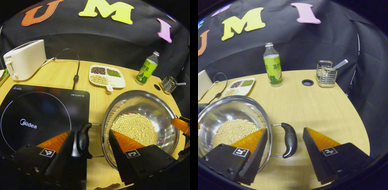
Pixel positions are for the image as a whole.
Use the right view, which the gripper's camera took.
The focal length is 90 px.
Input: What distance is the pot at (227,111) from the camera at? No need to be exact.
Output: 22 centimetres
Input: What distance is the spot at pixel (277,75) from the camera at? No need to be exact.
Output: 34 centimetres
Input: What distance is the table at (319,105) from the camera at? No need to be exact.
Output: 28 centimetres
Input: What distance is the spot at pixel (326,98) from the camera at? No need to be exact.
Output: 31 centimetres
Input: What distance is the spot at pixel (301,107) from the camera at? No need to be exact.
Output: 28 centimetres
Input: What distance is the spot at pixel (293,88) from the camera at? No need to be exact.
Output: 36 centimetres
Input: Roughly how far is the pot at (227,111) from the spot at pixel (293,88) in the actual scene? No need to be exact.
Output: 28 centimetres
Input: What's the distance from my viewpoint to the spot at pixel (335,74)? No need to be exact.
Output: 32 centimetres
